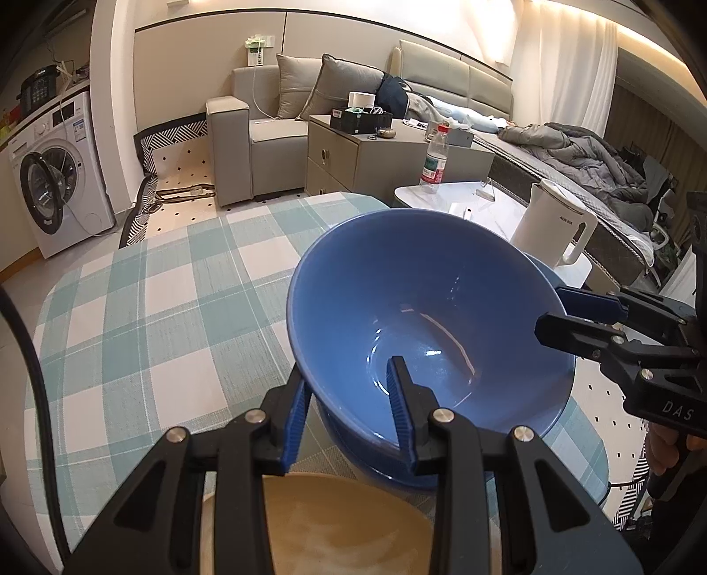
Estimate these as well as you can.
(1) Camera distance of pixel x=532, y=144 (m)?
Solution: 1.546 meters.
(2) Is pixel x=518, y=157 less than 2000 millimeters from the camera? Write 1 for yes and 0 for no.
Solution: 1
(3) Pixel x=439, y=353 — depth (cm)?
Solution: 19.2 centimeters.
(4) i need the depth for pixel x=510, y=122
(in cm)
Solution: 236.1 centimeters.
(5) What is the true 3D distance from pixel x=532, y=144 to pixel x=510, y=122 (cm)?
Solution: 129.8 centimeters.
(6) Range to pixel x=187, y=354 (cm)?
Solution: 24.6 centimeters.
